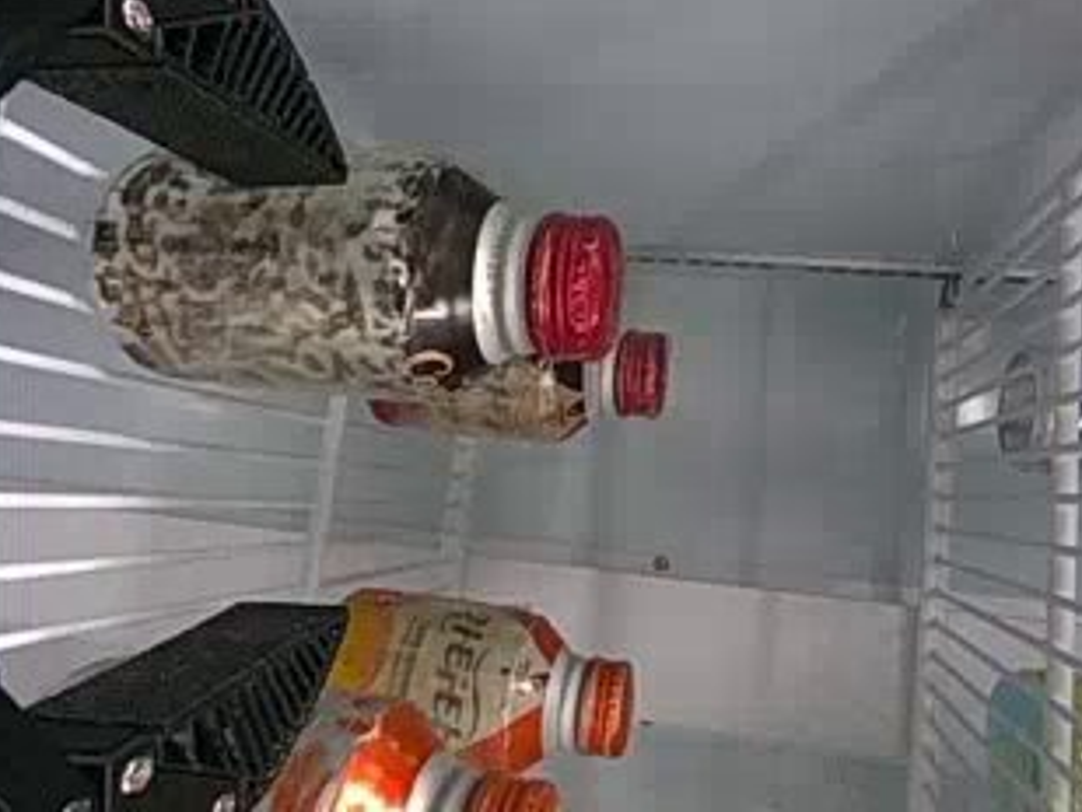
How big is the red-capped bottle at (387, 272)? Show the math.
Actual span ≈ 13.0 cm
Edge pixels: (94, 260), (622, 282)
Apparent span = √((622 - 94)² + (282 - 260)²) = 528 px
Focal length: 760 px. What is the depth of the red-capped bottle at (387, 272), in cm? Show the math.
Distance from the camera = focal length × actual span / apparent span = 760 × 13.0 / 528 = 18.7 cm
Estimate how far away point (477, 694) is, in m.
0.291
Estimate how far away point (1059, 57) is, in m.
0.229
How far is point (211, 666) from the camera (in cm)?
13.6
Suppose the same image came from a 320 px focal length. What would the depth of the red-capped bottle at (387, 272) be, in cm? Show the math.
Distance from the camera = focal length × actual span / apparent span = 320 × 13.0 / 528 = 7.9 cm
